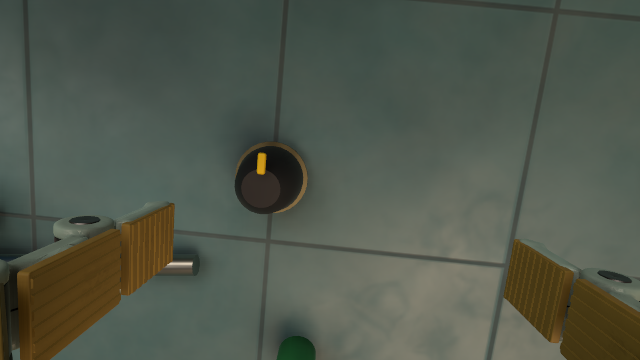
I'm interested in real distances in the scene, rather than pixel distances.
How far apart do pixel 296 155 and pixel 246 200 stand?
0.05 meters

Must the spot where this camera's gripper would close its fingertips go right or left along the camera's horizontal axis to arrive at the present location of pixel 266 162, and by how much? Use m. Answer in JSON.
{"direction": "left", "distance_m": 0.043}

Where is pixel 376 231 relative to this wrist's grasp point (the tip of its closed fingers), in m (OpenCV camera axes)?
(0.032, 0.002, 0.080)

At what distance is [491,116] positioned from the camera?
26.0 cm

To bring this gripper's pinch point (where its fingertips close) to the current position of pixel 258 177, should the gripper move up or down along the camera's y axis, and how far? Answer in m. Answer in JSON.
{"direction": "up", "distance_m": 0.038}

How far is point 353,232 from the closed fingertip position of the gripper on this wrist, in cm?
8.2

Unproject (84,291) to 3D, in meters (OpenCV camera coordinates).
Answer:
(-0.082, 0.039, 0.130)

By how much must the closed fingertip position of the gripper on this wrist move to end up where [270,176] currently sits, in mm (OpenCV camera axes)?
(-40, -39, 29)

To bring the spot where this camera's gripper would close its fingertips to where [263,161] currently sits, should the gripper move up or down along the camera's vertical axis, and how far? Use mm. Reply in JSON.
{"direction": "up", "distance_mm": 48}

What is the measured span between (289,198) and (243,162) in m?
0.04

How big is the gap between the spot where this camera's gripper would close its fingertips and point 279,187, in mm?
56

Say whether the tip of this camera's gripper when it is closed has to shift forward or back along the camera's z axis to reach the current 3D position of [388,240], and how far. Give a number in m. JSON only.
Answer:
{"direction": "forward", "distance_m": 0.081}

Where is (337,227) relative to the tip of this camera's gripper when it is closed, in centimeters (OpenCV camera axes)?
(0.3, -0.1, 8.1)

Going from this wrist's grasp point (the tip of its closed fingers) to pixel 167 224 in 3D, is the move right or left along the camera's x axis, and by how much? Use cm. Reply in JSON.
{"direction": "left", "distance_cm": 8.7}

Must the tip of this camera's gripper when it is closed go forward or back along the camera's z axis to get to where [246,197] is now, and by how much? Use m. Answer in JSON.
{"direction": "forward", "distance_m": 0.031}

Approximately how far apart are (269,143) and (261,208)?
0.05 metres

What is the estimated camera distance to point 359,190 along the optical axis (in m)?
0.27

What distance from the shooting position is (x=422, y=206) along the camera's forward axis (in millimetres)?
272

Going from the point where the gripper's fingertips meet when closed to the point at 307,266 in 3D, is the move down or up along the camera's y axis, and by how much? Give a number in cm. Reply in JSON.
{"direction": "down", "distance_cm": 2.9}

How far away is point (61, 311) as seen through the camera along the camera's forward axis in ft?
0.39
